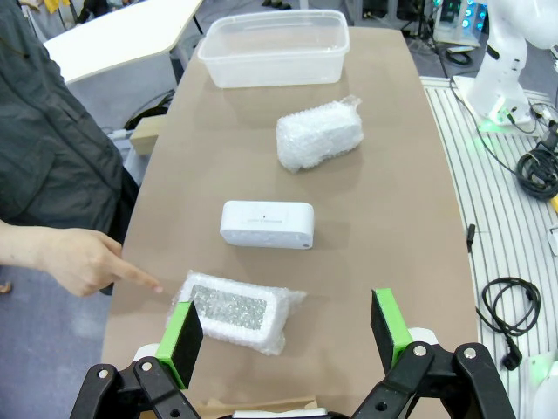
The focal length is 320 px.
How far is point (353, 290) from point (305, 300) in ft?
0.239

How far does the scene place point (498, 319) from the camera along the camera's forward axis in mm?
487

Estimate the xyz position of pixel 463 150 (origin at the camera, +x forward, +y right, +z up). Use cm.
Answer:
(71.8, 47.2, 16.6)

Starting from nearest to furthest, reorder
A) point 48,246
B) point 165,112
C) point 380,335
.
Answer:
point 380,335 < point 48,246 < point 165,112

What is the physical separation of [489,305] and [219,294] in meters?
0.521

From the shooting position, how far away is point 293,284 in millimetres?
468

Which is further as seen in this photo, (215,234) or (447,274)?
(215,234)

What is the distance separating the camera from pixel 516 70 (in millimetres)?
589

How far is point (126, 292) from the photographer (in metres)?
0.486

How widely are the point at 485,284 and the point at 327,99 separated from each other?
0.515m

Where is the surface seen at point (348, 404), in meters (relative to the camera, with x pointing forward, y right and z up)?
(0.374, 0.092, -0.259)

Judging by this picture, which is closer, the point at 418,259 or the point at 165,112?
the point at 418,259

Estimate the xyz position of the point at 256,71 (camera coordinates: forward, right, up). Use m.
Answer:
(0.635, -0.053, 0.309)

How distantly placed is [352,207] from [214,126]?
1.108 ft

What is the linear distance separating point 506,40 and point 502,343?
2.273 ft

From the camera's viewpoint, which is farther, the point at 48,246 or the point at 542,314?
the point at 542,314

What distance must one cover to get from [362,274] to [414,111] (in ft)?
1.241

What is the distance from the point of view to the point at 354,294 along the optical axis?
449 mm

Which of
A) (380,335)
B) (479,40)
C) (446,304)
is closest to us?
(380,335)

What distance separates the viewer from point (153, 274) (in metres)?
0.498

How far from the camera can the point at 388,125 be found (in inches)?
23.48

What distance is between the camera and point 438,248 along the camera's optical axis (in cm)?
46.6

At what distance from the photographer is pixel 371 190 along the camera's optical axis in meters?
0.530
